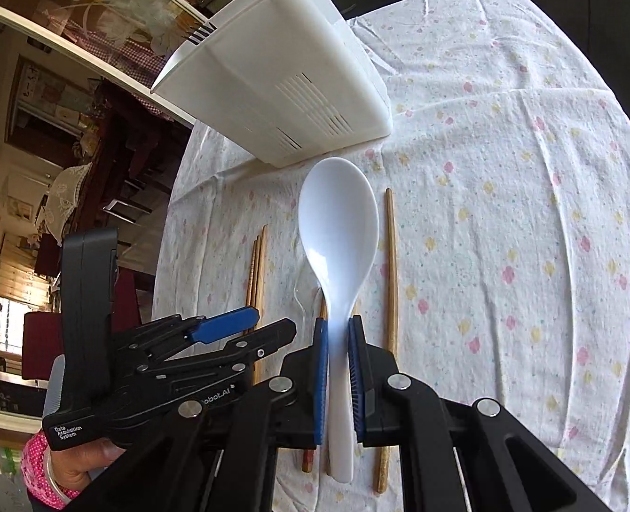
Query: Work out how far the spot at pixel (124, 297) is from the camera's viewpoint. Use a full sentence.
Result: In camera coordinates, the spot at pixel (124, 297) has a depth of 126.8 cm.
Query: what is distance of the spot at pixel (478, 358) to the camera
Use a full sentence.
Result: From where the picture was taken, the spot at pixel (478, 358) is about 15.1 cm away.
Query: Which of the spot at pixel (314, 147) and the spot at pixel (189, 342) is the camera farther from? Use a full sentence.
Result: Of the two, the spot at pixel (314, 147) and the spot at pixel (189, 342), the farther is the spot at pixel (314, 147).
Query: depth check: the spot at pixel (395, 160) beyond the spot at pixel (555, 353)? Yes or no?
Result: Yes.
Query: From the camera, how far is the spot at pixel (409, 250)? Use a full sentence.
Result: Relative to the camera, the spot at pixel (409, 250) sits at a depth of 19.8 cm.
